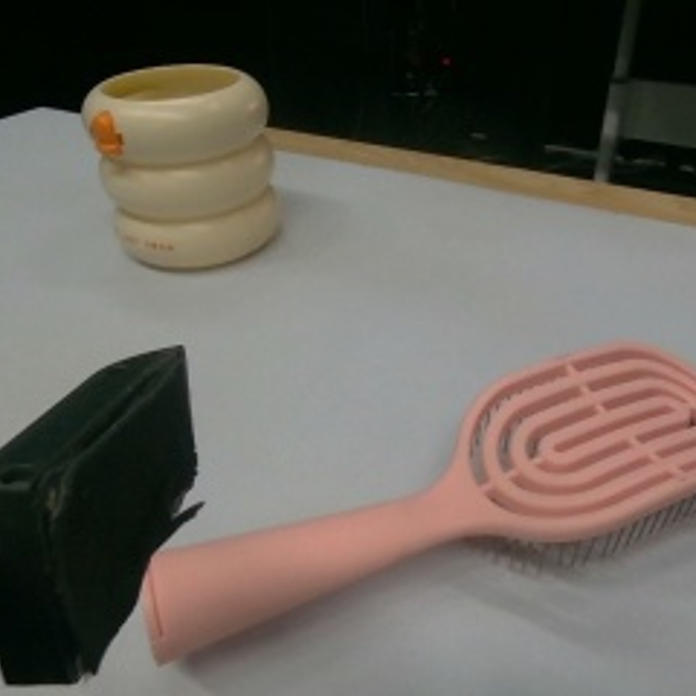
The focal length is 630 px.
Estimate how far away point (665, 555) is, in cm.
21.5
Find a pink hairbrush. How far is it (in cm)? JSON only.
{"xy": [587, 450], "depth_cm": 21.2}
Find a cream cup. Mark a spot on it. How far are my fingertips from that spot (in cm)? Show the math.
Where the fingertips would meet: pixel (442, 396), depth ≈ 11.2 cm
Cream cup: pixel (169, 114), depth ≈ 31.9 cm
Forward = object depth − fingertip depth = 31.9 − 11.2 = 20.7 cm
Right of the fingertips ≈ -12.2 cm
Down from the fingertips ≈ -12.8 cm
Distance = √(forward² + right² + down²) = √(20.7² + (-12.2)² + (-12.8)²) = 27.2 cm
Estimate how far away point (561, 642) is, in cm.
19.3
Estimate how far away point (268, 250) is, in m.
0.39
